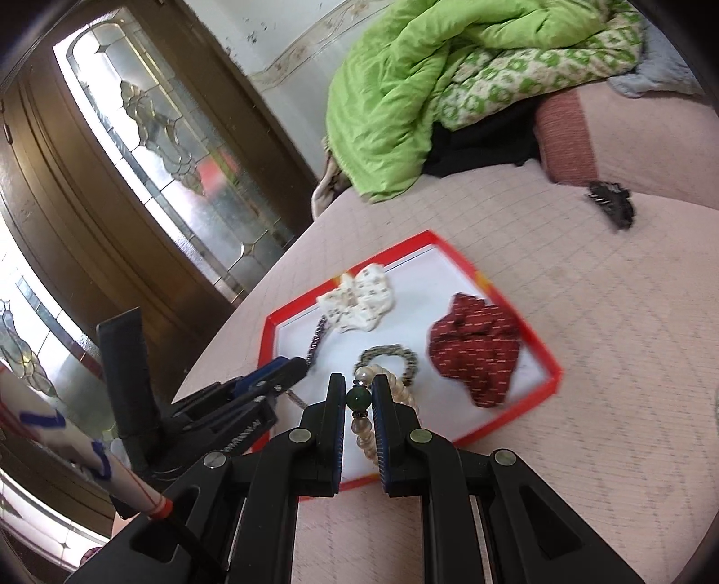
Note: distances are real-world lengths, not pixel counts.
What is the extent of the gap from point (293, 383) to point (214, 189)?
849 millimetres

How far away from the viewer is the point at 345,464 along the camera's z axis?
0.672 feet

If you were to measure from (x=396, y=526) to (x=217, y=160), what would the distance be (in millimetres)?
1034

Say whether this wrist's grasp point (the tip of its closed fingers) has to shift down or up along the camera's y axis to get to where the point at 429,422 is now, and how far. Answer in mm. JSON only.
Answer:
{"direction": "down", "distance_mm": 53}

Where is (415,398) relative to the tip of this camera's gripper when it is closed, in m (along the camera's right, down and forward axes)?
(0.049, 0.038, 0.090)

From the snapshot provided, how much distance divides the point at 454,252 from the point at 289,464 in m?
0.28

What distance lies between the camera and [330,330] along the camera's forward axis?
334mm

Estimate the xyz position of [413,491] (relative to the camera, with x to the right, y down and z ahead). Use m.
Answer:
(0.017, 0.053, 0.067)

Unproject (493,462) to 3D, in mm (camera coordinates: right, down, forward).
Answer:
(40, 44, 64)

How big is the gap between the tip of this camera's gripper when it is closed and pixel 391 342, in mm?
152

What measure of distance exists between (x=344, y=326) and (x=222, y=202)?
0.77m

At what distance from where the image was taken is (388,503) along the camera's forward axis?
169 mm

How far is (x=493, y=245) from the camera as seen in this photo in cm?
31.2

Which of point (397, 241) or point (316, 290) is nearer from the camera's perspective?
point (316, 290)

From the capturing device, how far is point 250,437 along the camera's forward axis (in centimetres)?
13.5

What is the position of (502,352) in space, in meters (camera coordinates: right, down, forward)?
(0.107, 0.032, 0.180)

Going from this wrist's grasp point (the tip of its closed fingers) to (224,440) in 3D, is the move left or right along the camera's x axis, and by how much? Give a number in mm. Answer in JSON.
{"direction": "left", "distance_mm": 71}

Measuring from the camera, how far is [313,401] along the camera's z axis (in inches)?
10.61

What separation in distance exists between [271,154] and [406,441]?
1.08 metres

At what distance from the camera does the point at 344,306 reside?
12.44 inches

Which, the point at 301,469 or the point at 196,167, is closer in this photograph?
the point at 301,469

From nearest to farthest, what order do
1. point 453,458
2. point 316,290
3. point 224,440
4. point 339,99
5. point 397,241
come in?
point 453,458 → point 224,440 → point 316,290 → point 397,241 → point 339,99

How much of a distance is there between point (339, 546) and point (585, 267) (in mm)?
354

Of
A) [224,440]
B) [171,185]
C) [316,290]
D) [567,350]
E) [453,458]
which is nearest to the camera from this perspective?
[453,458]

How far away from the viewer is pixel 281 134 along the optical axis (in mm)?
887

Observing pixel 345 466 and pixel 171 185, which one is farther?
pixel 171 185

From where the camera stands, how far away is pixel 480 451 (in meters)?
0.17
